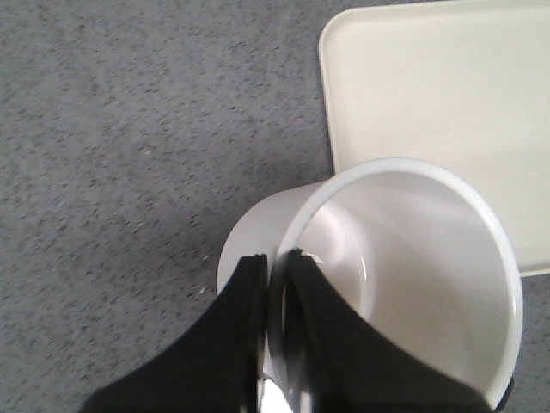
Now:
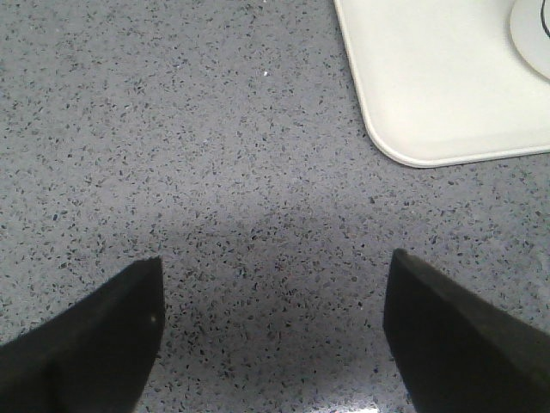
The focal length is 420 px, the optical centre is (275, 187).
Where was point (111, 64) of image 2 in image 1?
[125, 180]
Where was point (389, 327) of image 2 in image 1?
on the gripper
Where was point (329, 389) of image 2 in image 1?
out of view
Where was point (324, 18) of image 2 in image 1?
[317, 133]
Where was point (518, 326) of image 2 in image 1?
on the gripper
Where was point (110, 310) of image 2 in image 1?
on the gripper
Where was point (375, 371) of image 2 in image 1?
out of view
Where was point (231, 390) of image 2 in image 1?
out of view
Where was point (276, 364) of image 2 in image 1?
out of view
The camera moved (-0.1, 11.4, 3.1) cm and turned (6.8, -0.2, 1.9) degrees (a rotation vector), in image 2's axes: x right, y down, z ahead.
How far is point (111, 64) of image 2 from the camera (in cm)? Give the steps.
In image 1: (125, 180)
Lens distortion: small
Without the rotation = (125, 180) rotated by (-6.8, 0.2, -1.9) degrees = (126, 235)
Disparity in y = 235 - 64 = 171 px
Pixels from centre = 235 - 187 = 48 px
Depth = (focal length × move down - pixels from centre × move ahead) / disparity = (420 × 11.4 - 48 × 3.1) / 171 = (4788 - 148.8) / 171 = 4639.2 / 171 = 27.1 cm
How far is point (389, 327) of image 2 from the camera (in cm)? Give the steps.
In image 1: it moves with the camera, so can't triangulate
Depth by eye ≈ 10.9 cm
